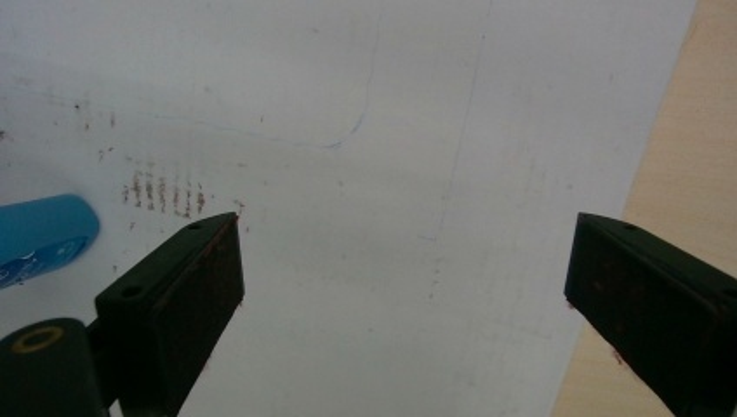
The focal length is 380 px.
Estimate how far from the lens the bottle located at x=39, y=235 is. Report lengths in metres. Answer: about 0.281m
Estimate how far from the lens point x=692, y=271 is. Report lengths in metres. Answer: about 0.064m
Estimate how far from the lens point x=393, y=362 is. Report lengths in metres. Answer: about 0.318m
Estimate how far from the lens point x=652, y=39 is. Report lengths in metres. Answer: about 0.245m
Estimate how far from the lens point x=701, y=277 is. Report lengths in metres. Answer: about 0.063m
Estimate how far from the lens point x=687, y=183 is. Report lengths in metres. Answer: about 0.268m
